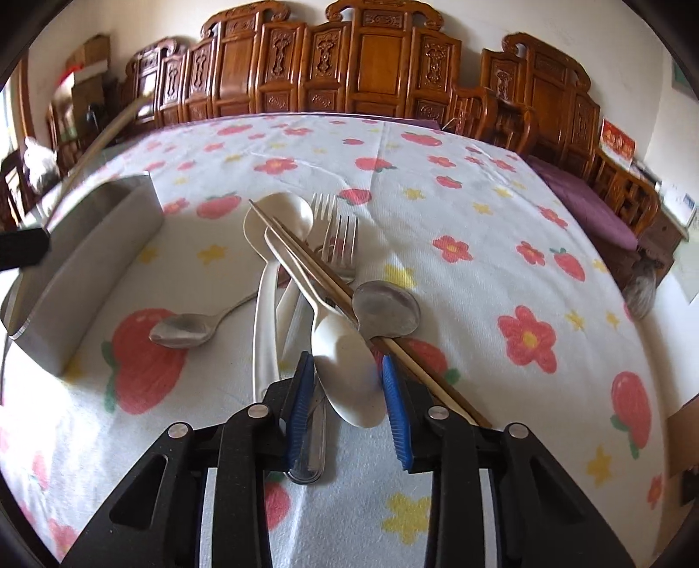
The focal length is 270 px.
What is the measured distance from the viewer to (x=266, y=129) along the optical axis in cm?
43.0

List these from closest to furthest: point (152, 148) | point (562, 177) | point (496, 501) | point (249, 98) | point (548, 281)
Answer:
point (496, 501) < point (548, 281) < point (152, 148) < point (562, 177) < point (249, 98)

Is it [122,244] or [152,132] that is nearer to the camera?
[122,244]

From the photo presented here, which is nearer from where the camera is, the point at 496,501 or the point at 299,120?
the point at 496,501

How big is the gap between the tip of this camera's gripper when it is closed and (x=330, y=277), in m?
0.061

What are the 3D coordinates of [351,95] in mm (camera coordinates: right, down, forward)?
(17, -870, 943)

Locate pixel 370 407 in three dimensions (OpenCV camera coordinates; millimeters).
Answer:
(10, 50, 112)

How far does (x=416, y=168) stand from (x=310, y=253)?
232 millimetres

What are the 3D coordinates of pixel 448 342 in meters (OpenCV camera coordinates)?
(0.061, 0.029, 0.154)

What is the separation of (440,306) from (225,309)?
14.1 cm

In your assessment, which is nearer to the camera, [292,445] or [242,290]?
[292,445]

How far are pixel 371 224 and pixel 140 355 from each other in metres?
0.208

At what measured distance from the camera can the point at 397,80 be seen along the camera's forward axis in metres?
0.866

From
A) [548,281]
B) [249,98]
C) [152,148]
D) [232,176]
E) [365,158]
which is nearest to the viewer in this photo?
[548,281]

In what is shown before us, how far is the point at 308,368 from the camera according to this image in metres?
0.105

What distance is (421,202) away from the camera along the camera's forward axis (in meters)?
0.259

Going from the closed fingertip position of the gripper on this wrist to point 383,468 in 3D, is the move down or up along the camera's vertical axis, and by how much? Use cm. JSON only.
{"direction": "down", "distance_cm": 4.5}

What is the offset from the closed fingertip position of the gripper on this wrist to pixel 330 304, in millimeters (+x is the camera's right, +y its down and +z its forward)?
(-11, -31, 19)

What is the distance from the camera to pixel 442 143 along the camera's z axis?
1.386 ft

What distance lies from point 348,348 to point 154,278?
17.0 centimetres

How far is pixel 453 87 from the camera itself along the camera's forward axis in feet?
2.714

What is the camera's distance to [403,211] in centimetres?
24.5

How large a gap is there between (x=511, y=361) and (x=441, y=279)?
77 mm

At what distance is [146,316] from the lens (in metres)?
0.153

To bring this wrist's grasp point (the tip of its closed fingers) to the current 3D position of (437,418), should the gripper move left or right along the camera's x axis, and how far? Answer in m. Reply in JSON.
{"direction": "right", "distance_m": 0.026}

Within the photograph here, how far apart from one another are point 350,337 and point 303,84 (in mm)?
1276

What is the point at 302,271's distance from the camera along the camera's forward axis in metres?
0.161
